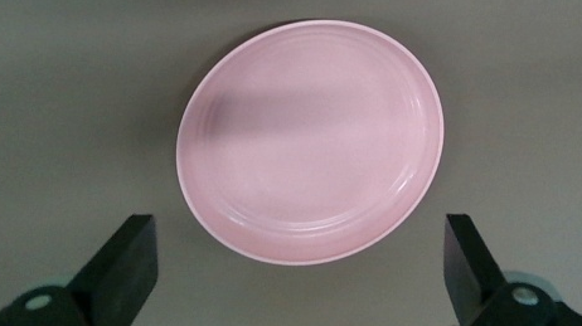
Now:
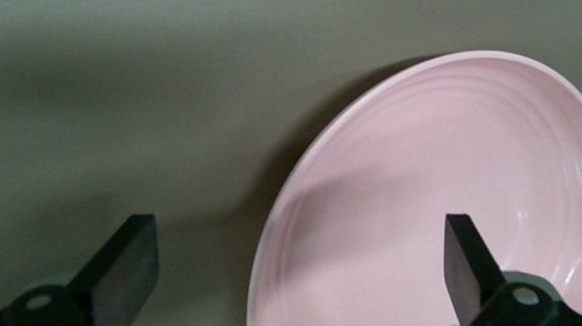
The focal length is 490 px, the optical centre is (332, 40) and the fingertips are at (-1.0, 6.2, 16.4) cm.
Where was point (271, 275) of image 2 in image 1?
[198, 133]
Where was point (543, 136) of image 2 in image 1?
[396, 78]
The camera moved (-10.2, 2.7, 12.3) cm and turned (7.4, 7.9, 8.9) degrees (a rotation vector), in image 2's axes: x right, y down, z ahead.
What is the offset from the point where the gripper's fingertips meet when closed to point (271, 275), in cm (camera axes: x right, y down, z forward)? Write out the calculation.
Same point in image 1: (198, 133)
Lens distortion: small
Without the rotation = (198, 133) rotated by (-7.4, -7.9, -8.9) degrees = (139, 234)
Parallax in x = 139 − 271 = -132 px
Pixels from centre = 139 − 332 = -193 px
Depth = (focal length × move right − pixels from centre × move ahead) / parallax = (490 × (-10.2) − (-193) × 12.3) / (-132) = (-4998 − (-2373.9)) / (-132) = -2624.1 / (-132) = 19.9 cm
Right of the camera = (x − centre x) × depth / focal length = (271 − 332) × 19.9 / 490 = -2.5 cm
Down from the camera = (y − centre y) × depth / focal length = (275 − 40) × 19.9 / 490 = 9.5 cm
Offset = (right, down, depth) − fingertips = (-2.5, 9.5, 19.9) − (-1.0, 6.2, 16.4) = (-1.5, 3.3, 3.5) cm
Is that point where the fingertips would close? no
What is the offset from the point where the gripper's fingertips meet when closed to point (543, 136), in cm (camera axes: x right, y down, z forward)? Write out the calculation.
Same point in image 1: (396, 78)
Lens distortion: small
Without the rotation = (396, 78) rotated by (-7.4, -7.9, -8.9) degrees = (339, 137)
Parallax in x = 339 − 543 = -204 px
Pixels from centre = 339 − 332 = 7 px
Depth = (focal length × move right − pixels from centre × move ahead) / parallax = (490 × (-10.2) − 7 × 12.3) / (-204) = (-4998 − 86.1) / (-204) = -5084.1 / (-204) = 24.9 cm
Right of the camera = (x − centre x) × depth / focal length = (543 − 332) × 24.9 / 490 = 10.7 cm
Down from the camera = (y − centre y) × depth / focal length = (136 − 40) × 24.9 / 490 = 4.9 cm
Offset = (right, down, depth) − fingertips = (10.7, 4.9, 24.9) − (-1.0, 6.2, 16.4) = (11.7, -1.3, 8.5) cm
Is that point where the fingertips would close? no
